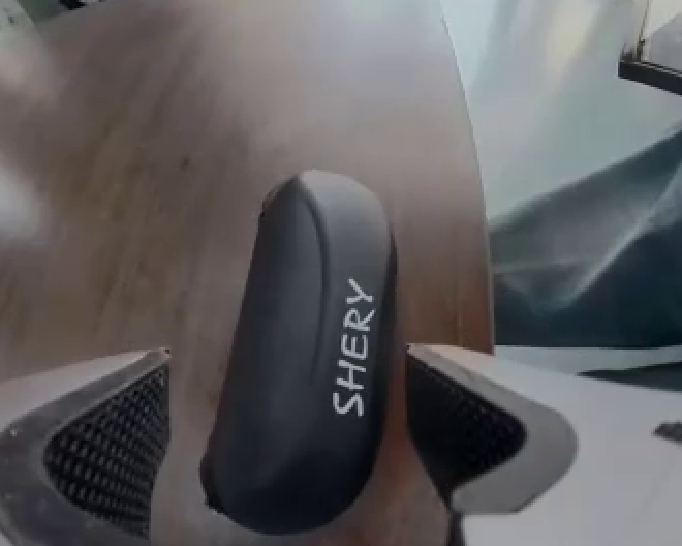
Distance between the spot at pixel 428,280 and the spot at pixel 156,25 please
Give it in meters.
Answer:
0.425
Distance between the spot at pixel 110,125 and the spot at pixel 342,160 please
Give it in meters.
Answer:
0.226
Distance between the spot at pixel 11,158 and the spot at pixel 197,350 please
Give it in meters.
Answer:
0.330
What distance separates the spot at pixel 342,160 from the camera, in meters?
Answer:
0.202
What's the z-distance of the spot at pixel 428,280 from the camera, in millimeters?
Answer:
180
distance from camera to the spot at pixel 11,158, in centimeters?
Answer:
21.8
